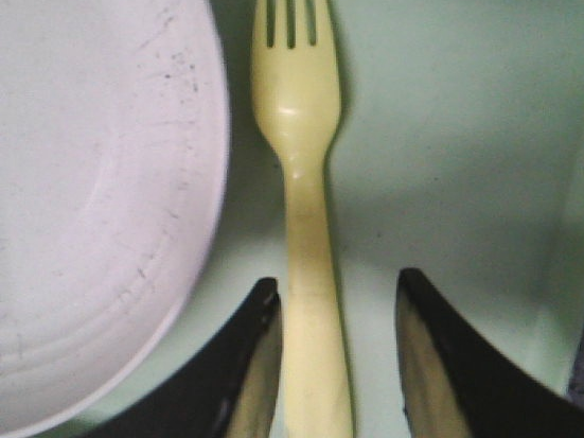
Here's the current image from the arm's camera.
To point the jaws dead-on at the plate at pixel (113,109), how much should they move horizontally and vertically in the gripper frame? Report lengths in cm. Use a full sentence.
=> In the gripper's own frame, pointing the fingers straight at the plate at pixel (113,109) calls for a shift of 7.1 centimetres left and 3.2 centimetres up.
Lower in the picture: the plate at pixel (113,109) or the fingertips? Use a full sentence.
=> The fingertips are lower in the picture.
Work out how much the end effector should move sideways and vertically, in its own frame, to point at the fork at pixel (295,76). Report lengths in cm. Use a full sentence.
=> The sideways and vertical offset from the gripper's axis to the fork at pixel (295,76) is 1.5 centimetres left and 4.3 centimetres up.
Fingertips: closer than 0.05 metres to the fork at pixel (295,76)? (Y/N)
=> N
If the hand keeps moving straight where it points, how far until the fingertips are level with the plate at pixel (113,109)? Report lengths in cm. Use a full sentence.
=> In the pointing direction, the distance still to close between the jaws and the plate at pixel (113,109) is 5.8 centimetres.
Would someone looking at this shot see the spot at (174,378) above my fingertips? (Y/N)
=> N.
